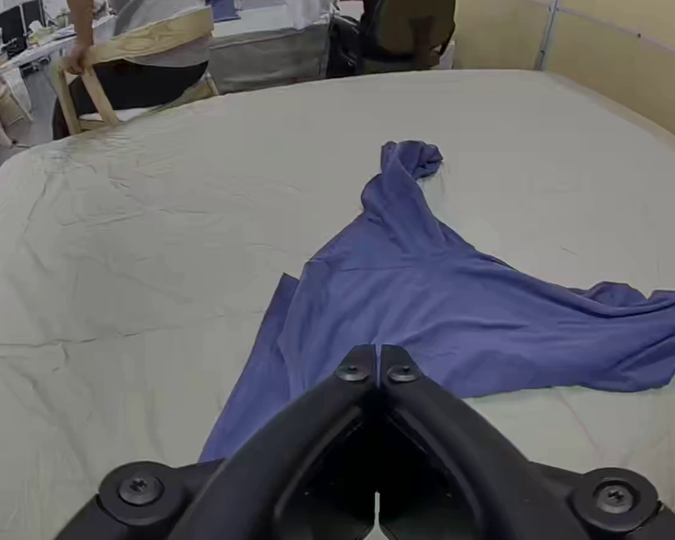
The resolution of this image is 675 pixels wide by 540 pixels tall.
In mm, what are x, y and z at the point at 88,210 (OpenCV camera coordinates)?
(-453, -81, 524)

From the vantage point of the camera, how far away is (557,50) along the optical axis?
48.95 inches

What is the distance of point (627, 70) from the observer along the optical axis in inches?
36.83

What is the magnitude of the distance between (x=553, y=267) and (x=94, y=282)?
2.058 ft

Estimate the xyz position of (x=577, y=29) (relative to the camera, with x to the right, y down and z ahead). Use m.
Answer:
(1.127, -1.093, 1.080)

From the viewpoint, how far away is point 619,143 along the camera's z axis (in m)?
0.631

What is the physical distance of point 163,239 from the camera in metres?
0.475

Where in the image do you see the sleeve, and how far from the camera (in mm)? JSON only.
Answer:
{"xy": [254, 390], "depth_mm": 328}

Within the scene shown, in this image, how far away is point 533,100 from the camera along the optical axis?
0.797 meters

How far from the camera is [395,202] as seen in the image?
473mm

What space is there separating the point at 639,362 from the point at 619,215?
308 millimetres

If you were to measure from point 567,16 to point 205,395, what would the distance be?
1.956 m

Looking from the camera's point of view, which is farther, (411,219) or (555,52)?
(555,52)

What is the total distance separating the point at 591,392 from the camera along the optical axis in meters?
0.290

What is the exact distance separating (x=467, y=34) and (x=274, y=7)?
1513mm

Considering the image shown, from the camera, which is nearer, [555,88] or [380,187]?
[380,187]

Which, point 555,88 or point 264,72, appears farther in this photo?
point 264,72

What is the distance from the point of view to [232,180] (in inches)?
22.27
